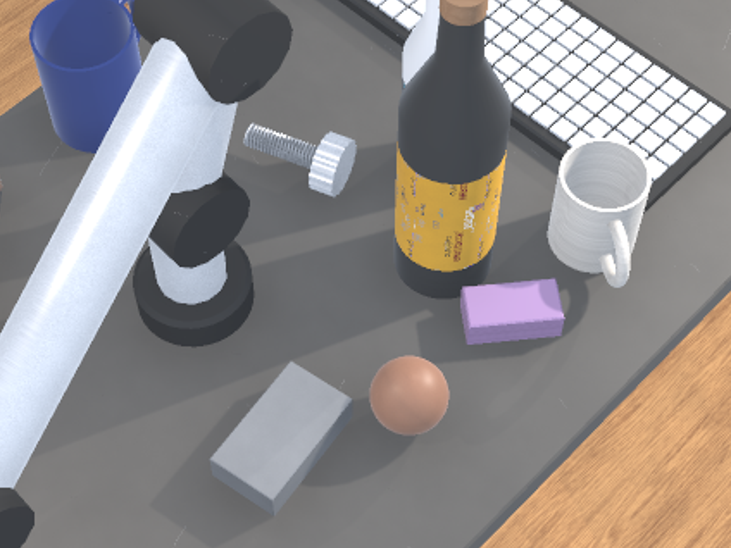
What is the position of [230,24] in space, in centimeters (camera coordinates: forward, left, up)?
(90.3, 8.1, 14.8)

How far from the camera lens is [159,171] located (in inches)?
36.62

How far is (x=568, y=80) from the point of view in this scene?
4.122 ft

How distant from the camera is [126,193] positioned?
3.037 feet

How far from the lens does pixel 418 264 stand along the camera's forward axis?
113.2cm

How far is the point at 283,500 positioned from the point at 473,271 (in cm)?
22.6

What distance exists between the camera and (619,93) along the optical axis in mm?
1252

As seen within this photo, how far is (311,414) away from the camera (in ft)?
3.534

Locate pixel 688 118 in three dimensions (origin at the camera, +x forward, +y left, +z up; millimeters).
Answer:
(1237, -262, 126)

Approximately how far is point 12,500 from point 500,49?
57.8cm

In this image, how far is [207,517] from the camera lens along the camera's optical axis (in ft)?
3.494

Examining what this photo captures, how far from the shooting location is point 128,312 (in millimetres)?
1155

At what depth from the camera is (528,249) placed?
3.895 ft

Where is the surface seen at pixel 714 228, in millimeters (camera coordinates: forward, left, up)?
(1198, -274, 36)
